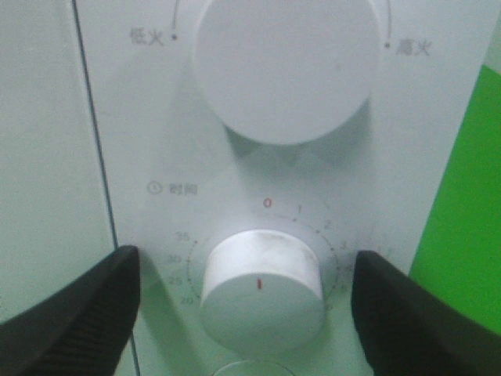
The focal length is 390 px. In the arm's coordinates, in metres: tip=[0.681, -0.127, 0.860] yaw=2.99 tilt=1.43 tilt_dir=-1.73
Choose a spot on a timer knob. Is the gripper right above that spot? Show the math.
Timer knob: pixel (262, 286)
Spot straight below the gripper: (251, 275)
Gap right in the image: about 0.002 m
Gap up in the image: about -0.013 m
Image right, in the arm's axes = (cos(yaw), sin(yaw)) = (cos(2.99), sin(2.99)) = (-0.989, 0.151)
Image up, in the arm's axes = (-sin(yaw), cos(yaw)) = (-0.151, -0.989)
Move = gap right * image right + gap up * image up = 0.002 * (-0.989, 0.151) + (-0.013) * (-0.151, -0.989) = (0.000, 0.013) m
Target = tip + move = (0.681, -0.127) + (0.000, 0.013) = (0.681, -0.114) m
Distance to move = sqrt(0.000^2 + 0.013^2) = 0.013 m
Lined up (within 0.02 m)? 0.013 < 0.02, so yes
